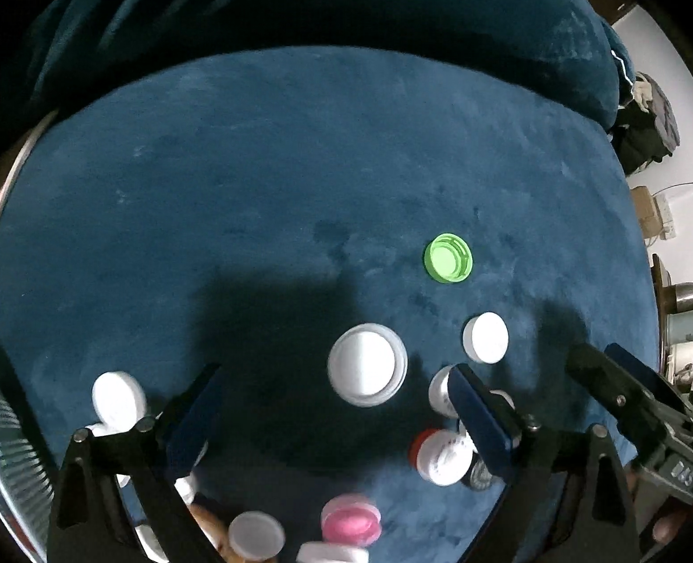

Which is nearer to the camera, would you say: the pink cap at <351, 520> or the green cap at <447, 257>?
Closer: the pink cap
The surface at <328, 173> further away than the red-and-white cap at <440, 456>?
yep
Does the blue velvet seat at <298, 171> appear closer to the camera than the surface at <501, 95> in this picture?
yep
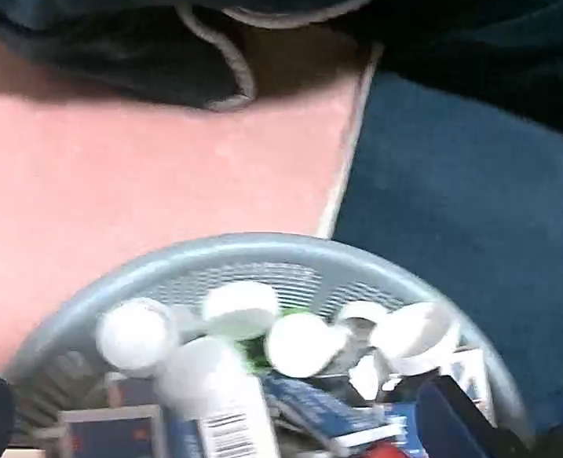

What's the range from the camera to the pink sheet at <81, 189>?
About 0.293 m.
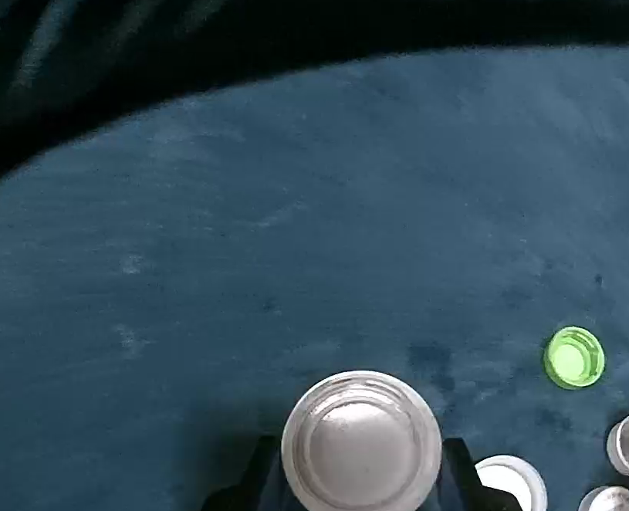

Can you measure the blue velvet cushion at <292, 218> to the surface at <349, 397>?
Around 0.156 m, point to point.
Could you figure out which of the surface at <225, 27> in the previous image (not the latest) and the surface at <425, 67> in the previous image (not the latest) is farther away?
The surface at <425, 67> in the previous image (not the latest) is the farther one.
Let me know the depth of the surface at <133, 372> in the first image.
0.114 m.
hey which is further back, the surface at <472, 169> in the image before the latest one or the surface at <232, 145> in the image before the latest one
The surface at <472, 169> in the image before the latest one is the more distant one.
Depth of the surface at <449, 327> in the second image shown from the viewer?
It's about 0.208 m away.
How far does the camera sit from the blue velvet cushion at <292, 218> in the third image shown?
Maybe 0.265 m.
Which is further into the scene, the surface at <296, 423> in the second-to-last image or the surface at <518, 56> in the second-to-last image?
That's the surface at <518, 56> in the second-to-last image.
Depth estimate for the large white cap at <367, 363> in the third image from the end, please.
Looks like 0.146 m.
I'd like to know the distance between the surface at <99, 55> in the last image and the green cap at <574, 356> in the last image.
Roughly 0.331 m.
